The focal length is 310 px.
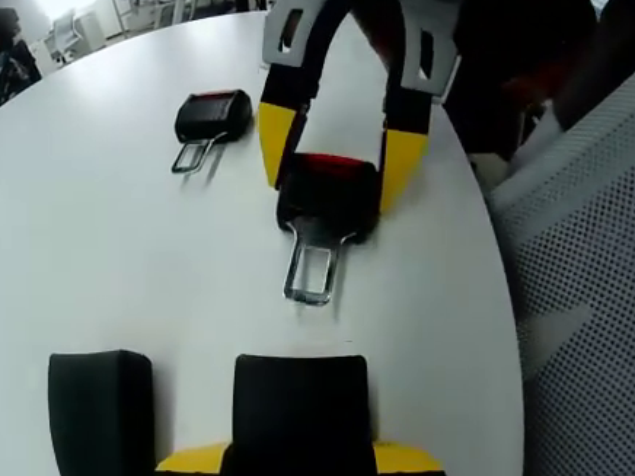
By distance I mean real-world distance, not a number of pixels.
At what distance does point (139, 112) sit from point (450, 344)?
0.307 meters

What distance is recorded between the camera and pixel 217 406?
116mm

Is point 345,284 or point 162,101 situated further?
point 162,101

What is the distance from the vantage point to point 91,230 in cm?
16.7

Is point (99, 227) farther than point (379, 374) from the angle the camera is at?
Yes

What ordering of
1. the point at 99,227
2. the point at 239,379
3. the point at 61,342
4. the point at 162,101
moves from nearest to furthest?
the point at 239,379 → the point at 61,342 → the point at 99,227 → the point at 162,101

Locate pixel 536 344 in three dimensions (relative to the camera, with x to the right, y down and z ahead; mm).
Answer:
(132, 56, 142)

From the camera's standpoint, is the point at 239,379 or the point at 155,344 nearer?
the point at 239,379

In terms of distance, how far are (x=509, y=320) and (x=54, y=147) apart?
41.3cm

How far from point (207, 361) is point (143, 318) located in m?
0.044

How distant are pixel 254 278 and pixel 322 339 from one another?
0.046 m

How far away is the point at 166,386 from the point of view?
11.9 centimetres

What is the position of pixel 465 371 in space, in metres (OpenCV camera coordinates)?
(0.074, 0.062, 0.128)

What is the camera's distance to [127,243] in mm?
161

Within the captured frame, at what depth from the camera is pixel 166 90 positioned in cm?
26.0

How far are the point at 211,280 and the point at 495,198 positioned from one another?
19.5 centimetres

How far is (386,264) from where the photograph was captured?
0.518ft

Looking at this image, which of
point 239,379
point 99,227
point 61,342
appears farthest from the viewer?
point 99,227

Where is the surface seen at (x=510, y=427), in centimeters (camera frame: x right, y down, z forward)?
(10.1, 8.9, 11.2)

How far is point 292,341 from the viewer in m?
0.134

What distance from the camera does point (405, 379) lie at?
0.126 meters

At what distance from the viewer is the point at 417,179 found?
7.59 inches

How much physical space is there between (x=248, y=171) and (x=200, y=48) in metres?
0.261
